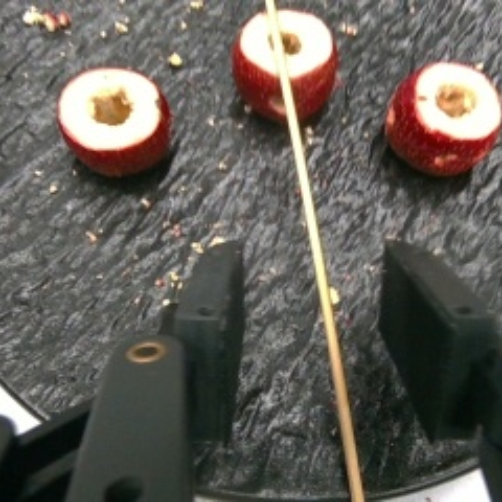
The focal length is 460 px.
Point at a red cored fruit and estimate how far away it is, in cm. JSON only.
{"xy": [446, 105], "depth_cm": 12.8}
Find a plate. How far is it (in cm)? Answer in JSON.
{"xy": [61, 245], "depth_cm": 12.0}
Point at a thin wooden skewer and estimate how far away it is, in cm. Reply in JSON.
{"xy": [348, 431], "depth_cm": 10.3}
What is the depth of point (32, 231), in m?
0.119
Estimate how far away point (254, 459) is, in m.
0.100
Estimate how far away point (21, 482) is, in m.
0.060
